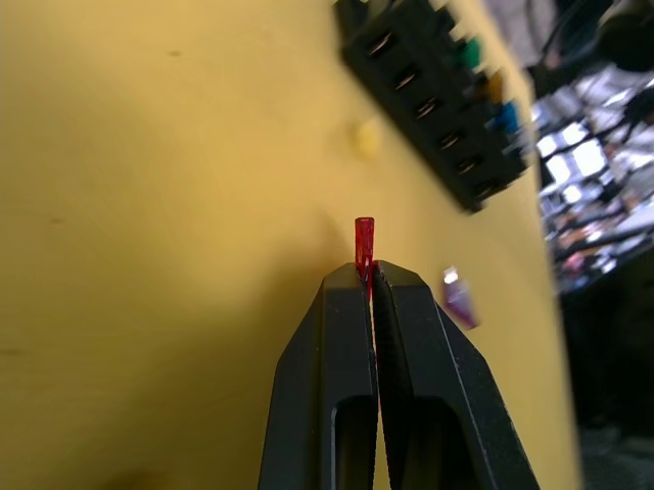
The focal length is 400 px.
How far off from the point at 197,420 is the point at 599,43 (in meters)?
0.46

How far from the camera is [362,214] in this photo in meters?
0.13

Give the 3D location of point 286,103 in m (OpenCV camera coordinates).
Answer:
(-0.012, -0.042, 0.122)

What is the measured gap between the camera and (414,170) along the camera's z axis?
16.9 centimetres

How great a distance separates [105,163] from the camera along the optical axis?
0.246ft

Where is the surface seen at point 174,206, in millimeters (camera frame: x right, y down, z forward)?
(-31, -7, 82)

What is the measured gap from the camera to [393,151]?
0.531 ft

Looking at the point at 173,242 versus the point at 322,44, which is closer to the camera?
the point at 173,242

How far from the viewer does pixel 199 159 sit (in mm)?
91

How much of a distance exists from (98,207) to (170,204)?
1.4 centimetres

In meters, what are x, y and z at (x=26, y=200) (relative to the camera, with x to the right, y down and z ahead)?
(-0.048, -0.007, 0.064)

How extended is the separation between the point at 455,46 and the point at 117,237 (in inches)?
5.52

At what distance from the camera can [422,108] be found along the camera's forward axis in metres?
0.16

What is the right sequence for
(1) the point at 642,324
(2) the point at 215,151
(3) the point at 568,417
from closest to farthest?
(2) the point at 215,151, (3) the point at 568,417, (1) the point at 642,324

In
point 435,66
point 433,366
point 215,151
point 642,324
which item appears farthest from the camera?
point 642,324

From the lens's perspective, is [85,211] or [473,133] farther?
[473,133]

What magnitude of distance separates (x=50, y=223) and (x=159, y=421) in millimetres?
37

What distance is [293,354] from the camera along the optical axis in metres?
0.07

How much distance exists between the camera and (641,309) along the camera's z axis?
0.858 ft

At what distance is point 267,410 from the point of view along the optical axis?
80mm

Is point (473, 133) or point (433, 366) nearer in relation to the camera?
point (433, 366)

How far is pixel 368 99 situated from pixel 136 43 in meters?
0.10

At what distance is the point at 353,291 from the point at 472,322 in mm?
93
